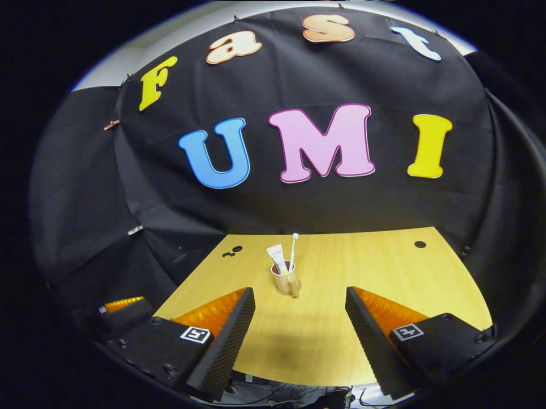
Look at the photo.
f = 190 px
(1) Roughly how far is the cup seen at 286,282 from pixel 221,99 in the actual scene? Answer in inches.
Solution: 30.0
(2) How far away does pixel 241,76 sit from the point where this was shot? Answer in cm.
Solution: 50.8
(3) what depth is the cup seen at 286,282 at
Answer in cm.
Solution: 51.3
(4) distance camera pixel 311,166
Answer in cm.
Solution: 64.2
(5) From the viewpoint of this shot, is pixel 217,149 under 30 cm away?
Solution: No.
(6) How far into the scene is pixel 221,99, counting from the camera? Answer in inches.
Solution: 22.4
